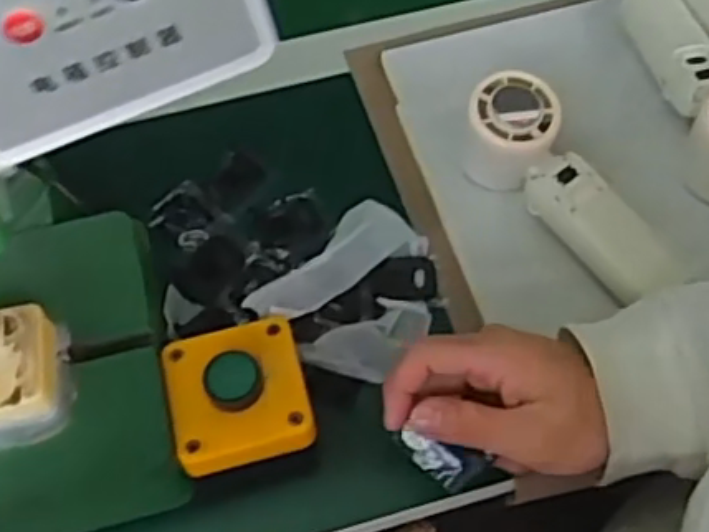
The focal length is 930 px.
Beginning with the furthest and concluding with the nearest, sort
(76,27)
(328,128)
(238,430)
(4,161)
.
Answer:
(328,128), (238,430), (4,161), (76,27)

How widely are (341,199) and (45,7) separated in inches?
14.14

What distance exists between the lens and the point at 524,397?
44.2cm

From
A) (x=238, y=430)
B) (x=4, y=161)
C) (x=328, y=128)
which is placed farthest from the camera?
(x=328, y=128)

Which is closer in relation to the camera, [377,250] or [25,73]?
[25,73]

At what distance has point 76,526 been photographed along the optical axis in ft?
1.557

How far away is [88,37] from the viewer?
24.4cm

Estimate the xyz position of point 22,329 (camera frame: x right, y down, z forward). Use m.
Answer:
(-0.161, 0.031, 0.457)

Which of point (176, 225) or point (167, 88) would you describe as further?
point (176, 225)

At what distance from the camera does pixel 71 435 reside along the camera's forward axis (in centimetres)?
45.6

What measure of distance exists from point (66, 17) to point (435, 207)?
36.1 cm

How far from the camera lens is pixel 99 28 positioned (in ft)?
0.797

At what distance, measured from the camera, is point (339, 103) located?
63.1cm

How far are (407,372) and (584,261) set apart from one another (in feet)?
0.468

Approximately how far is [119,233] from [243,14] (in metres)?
0.291

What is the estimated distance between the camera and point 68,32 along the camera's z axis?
241mm

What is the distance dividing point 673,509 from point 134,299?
1.220ft

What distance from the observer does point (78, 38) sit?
0.798 feet

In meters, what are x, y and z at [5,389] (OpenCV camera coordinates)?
(-0.165, 0.058, 0.446)

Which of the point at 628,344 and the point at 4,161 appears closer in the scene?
the point at 4,161

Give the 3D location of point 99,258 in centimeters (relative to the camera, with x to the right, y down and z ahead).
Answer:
(-13.8, -0.4, 50.9)

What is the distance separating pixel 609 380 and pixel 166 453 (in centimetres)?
22.2

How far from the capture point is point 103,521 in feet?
1.573
